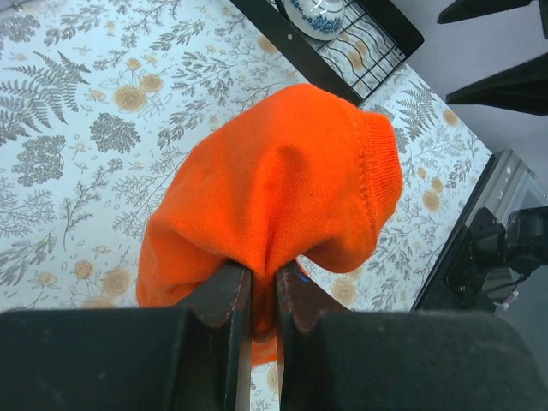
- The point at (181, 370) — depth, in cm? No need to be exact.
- 4 centimetres
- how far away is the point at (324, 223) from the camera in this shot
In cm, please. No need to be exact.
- 12 centimetres
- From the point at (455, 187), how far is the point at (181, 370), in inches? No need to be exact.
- 28 inches
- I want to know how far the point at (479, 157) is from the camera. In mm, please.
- 699 millimetres
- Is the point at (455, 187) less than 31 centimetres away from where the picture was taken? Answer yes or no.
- No
